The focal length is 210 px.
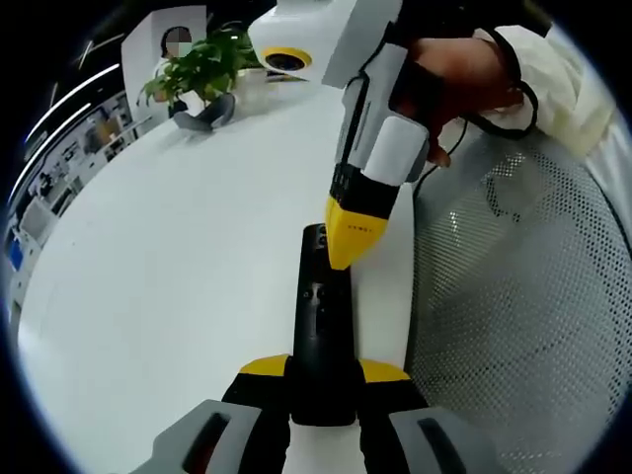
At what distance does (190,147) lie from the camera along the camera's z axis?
347 millimetres

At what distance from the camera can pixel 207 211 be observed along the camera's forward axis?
0.21 metres

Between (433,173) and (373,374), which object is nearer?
(373,374)

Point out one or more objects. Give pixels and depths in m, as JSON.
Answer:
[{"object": "black remote", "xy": [322, 326], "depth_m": 0.128}]

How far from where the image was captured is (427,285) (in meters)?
0.16

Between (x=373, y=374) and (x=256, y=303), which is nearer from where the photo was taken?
(x=373, y=374)

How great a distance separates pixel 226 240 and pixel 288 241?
6.2cm

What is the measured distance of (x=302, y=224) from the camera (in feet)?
0.65

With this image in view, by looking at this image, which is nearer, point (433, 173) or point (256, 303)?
point (256, 303)

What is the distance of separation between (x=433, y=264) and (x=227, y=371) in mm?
183

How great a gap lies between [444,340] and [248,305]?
5.78 inches

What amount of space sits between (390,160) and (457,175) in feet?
0.47

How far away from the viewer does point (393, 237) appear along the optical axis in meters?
0.19

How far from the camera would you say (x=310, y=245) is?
16.7 centimetres

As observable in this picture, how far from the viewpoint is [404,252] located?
0.582 feet

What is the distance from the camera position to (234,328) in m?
0.14

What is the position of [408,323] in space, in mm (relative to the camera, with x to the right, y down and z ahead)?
(60, 52, 139)

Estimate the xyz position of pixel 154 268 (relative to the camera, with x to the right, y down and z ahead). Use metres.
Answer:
(-0.178, 0.016, 0.162)
